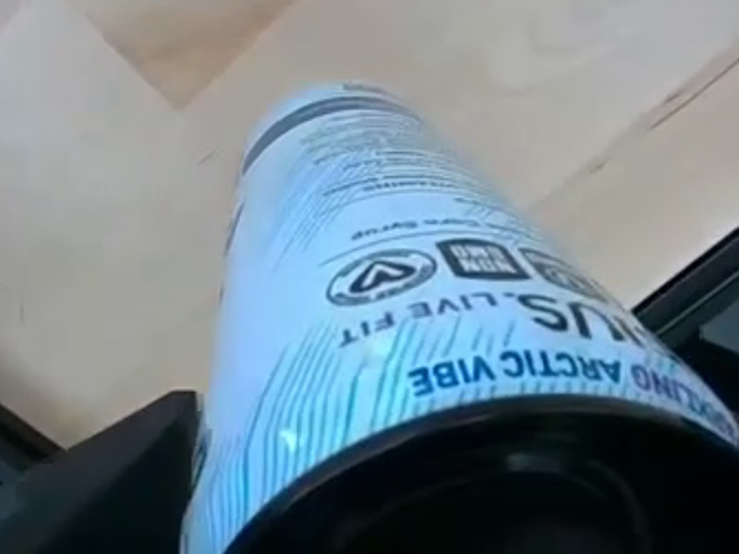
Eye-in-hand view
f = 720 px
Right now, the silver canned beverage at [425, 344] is 0.046 m from the gripper tips.
